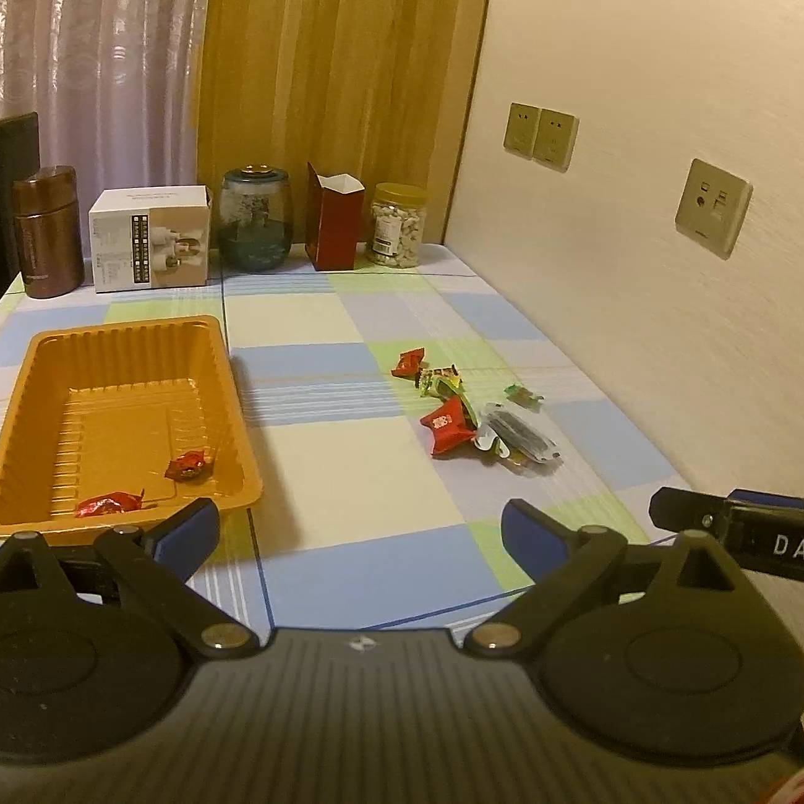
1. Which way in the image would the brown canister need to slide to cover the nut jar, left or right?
Right.
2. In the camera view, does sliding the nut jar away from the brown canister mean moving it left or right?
Right.
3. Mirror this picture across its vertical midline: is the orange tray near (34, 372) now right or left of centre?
Right.
